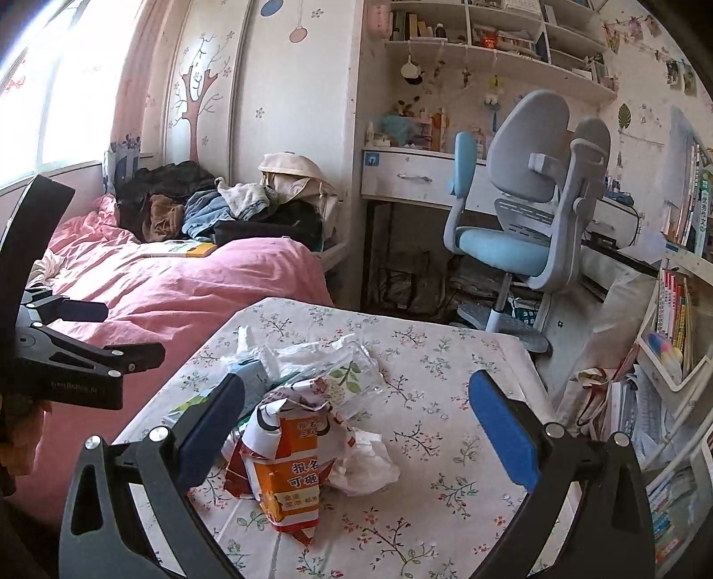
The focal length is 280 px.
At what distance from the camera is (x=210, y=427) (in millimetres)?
76

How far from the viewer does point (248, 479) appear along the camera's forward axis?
0.174 metres

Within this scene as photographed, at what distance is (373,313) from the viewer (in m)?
1.390

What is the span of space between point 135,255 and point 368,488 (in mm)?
869

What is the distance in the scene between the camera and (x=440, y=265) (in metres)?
1.481

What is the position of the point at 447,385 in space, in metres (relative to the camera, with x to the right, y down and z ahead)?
(0.121, 0.115, 0.338)

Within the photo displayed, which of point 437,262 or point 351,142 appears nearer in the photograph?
point 351,142

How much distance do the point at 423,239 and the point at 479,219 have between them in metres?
0.595

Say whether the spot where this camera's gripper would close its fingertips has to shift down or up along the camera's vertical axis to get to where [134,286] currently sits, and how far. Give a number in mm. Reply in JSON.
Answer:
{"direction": "up", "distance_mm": 64}

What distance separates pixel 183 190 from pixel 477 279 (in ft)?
4.854

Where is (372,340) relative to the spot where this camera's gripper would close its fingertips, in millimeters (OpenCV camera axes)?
(24, 28, 297)

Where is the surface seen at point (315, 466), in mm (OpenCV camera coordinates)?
(-31, 126, 178)

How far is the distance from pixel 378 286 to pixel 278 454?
4.058ft

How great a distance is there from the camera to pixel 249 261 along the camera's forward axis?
0.593 m

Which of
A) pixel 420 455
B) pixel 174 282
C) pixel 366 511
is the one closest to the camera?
pixel 366 511

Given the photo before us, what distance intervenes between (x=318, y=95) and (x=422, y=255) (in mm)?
994

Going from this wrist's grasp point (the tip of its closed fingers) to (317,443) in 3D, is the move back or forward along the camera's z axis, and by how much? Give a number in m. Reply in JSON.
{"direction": "forward", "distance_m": 0.055}

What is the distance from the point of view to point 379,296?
1.392 meters

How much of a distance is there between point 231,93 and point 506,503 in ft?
5.304

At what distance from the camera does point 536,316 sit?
102.3 cm

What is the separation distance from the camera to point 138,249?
0.679 meters

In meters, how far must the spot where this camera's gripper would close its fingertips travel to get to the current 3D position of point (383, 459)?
0.142

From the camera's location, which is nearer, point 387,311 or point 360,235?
point 360,235

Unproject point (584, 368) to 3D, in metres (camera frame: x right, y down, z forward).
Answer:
(0.684, 0.206, 0.592)

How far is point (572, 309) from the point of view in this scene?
2.420ft

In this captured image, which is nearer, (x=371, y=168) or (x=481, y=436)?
(x=481, y=436)

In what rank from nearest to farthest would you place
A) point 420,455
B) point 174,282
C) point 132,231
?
point 420,455, point 174,282, point 132,231
